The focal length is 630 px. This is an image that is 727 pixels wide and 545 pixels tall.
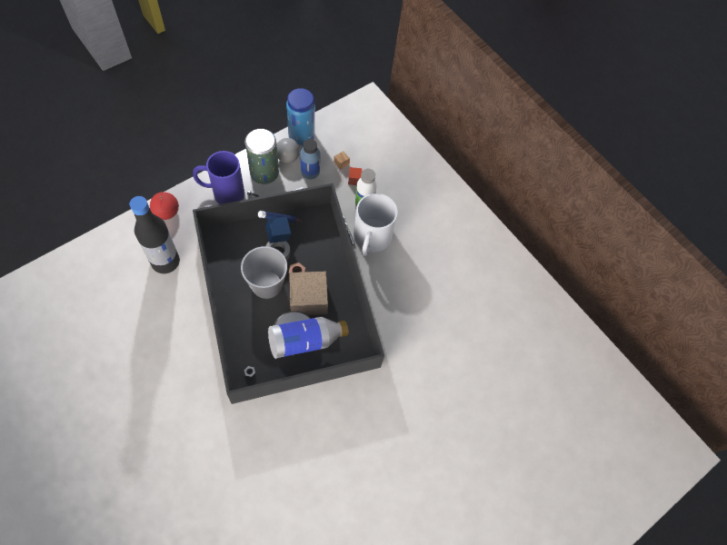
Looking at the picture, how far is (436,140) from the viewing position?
1.624 m

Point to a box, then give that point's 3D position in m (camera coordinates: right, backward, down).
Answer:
(309,292), at (-0.108, -1.267, 0.041)

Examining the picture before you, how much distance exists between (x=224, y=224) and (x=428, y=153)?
0.507m

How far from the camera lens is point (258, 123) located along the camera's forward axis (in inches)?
90.87

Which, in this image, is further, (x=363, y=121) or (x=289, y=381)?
(x=363, y=121)

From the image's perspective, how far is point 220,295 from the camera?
1309mm

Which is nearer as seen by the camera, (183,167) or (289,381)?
(289,381)

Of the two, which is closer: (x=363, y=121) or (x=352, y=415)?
(x=352, y=415)

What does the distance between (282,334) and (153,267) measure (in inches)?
13.48

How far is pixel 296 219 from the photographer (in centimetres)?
136.6

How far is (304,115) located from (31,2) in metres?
1.752

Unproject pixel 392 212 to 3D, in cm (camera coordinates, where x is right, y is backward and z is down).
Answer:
(6.1, -134.5, -12.8)

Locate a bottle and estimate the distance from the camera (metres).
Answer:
[304,336], 1.181 metres

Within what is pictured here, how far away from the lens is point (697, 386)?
4.239 feet

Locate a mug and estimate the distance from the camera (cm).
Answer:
(223, 185), 132.8 cm

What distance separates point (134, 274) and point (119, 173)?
98.9 centimetres

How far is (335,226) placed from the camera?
139.9 centimetres

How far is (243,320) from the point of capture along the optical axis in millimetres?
1290

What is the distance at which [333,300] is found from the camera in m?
1.323

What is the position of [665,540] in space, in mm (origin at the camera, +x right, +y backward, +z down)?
(854, -1788, 759)
